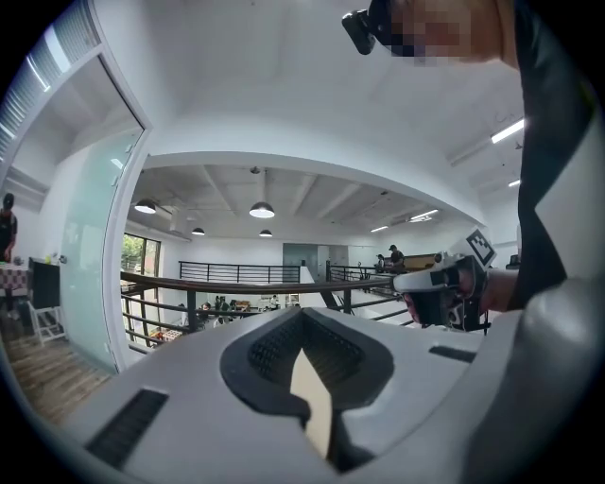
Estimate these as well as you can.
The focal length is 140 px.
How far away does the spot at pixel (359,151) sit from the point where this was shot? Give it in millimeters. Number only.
1459
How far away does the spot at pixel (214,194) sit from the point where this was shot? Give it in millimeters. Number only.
4151
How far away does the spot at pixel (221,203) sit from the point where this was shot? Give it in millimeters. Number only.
4833
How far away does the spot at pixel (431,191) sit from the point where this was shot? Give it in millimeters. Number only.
1815
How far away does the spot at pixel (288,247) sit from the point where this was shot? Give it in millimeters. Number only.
6820
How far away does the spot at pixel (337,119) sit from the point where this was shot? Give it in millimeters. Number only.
1448
